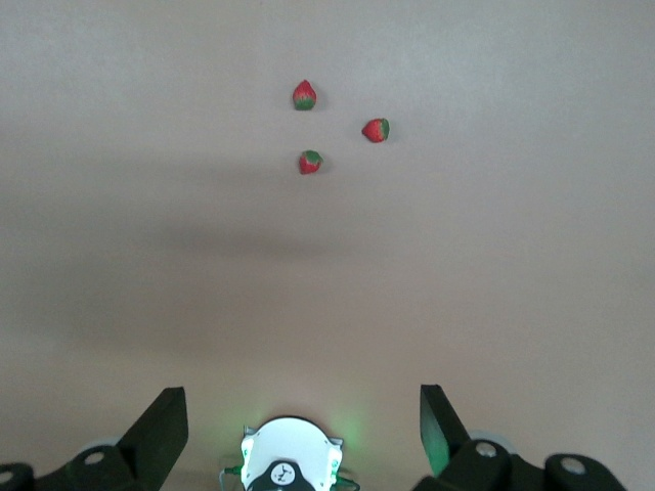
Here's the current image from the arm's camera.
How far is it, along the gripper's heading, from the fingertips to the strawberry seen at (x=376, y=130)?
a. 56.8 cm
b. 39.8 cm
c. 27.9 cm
b. 39.8 cm
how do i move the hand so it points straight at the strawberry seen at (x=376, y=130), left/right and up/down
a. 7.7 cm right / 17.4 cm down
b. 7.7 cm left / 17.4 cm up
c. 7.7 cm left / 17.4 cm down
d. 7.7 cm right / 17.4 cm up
d. 7.7 cm right / 17.4 cm up
